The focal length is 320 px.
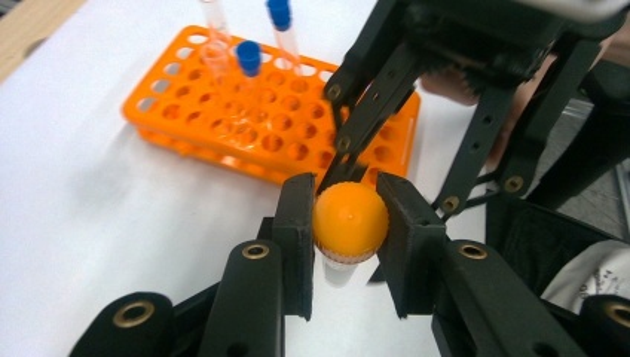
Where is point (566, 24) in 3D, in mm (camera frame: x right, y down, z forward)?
(83, -51, 105)

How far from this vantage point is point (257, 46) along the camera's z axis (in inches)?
7.99

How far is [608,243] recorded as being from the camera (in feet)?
1.274

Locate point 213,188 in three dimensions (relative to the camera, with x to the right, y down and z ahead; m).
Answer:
(-0.092, 0.008, 0.292)

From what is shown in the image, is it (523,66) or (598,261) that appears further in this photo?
(598,261)

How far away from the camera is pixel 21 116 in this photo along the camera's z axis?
31.0 cm

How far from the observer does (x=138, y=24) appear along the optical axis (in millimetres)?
378

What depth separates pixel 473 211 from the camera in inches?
11.97

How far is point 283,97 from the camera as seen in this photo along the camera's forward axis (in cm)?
28.6

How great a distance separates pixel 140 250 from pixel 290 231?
237mm

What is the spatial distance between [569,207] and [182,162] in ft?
4.173

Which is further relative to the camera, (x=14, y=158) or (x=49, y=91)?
(x=49, y=91)

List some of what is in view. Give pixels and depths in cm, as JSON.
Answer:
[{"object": "white table", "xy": [112, 216], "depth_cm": 27.3}, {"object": "orange tube rack", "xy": [223, 127], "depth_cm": 27.2}]

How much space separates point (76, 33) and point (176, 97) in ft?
0.652

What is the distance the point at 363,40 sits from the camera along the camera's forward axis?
14.0 centimetres

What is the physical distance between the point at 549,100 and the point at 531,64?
0.062 feet

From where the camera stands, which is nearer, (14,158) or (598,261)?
(14,158)

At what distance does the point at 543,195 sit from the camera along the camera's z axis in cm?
55.4
